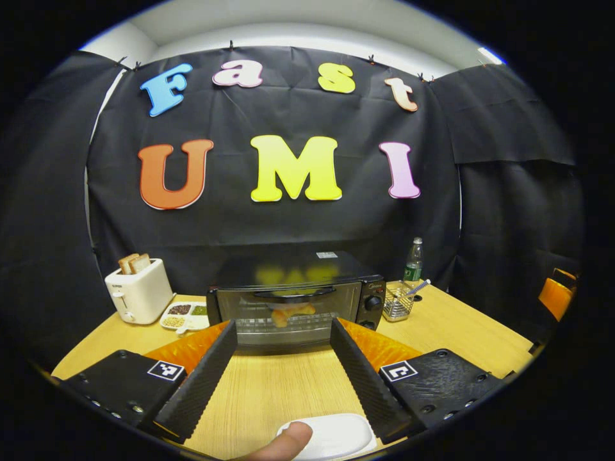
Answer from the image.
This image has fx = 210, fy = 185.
<question>Report the point-to-point distance between the white toaster located at x=138, y=298 and the green-labelled plastic bottle located at x=413, y=259.</question>
<answer>76.9 cm</answer>
<question>Looking at this photo, what's the depth of pixel x=167, y=182?</question>
<answer>57.6 cm</answer>
<question>what is distance of the green-labelled plastic bottle located at x=413, y=259 to the camera</question>
<answer>57.8 cm</answer>
<question>How far into the scene is pixel x=411, y=281, counting from the camera?</question>
<answer>57.6 cm</answer>
<question>How far into the scene is the white toaster located at x=138, y=298, counting from the camera?</question>
<answer>33.0 cm</answer>
<question>At what distance from the camera does pixel x=370, y=252 appear?</question>
<answer>76.3 cm</answer>
<question>From where the camera is, is pixel x=156, y=329 the more distant one compared to pixel x=433, y=114?</question>
<answer>No</answer>
